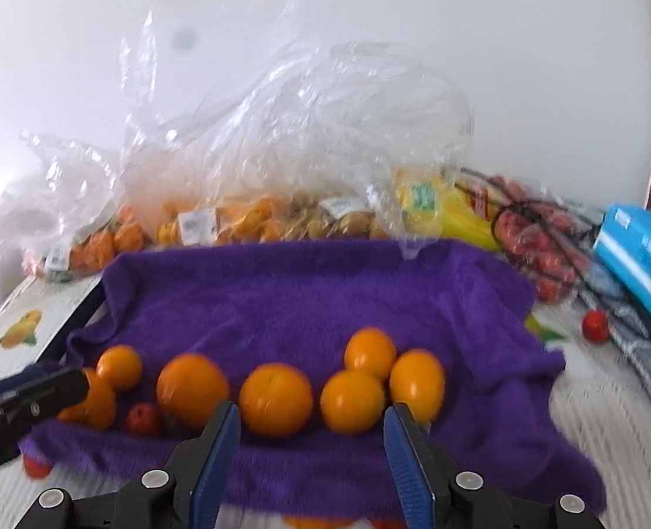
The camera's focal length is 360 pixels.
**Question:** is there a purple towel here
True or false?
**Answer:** true

